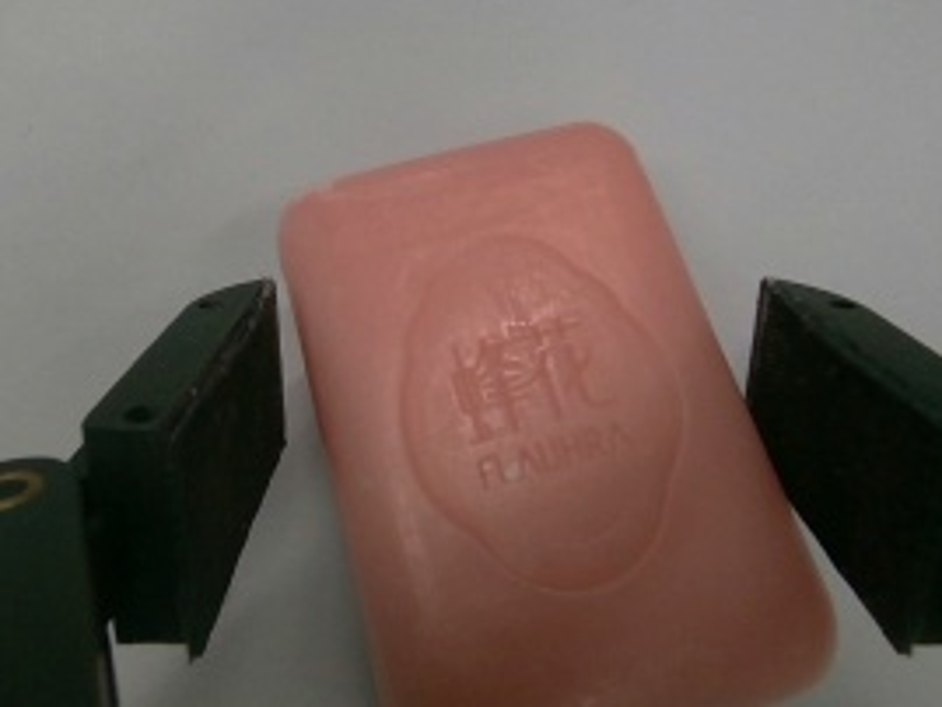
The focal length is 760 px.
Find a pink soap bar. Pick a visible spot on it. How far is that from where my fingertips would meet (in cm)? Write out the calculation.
Where the fingertips would meet: at (499, 337), depth ≈ 11.4 cm
Pink soap bar: at (586, 575), depth ≈ 8.4 cm
Forward = object depth - fingertip depth = 8.4 - 11.4 = -3.0 cm
Right of the fingertips ≈ 0.7 cm
Down from the fingertips ≈ 2.4 cm
Straight-line distance = √(forward² + right² + down²) = √((-3.0)² + 0.7² + 2.4²) = 3.9 cm
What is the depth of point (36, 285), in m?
0.13
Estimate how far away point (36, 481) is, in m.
0.07
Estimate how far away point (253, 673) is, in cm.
10.5
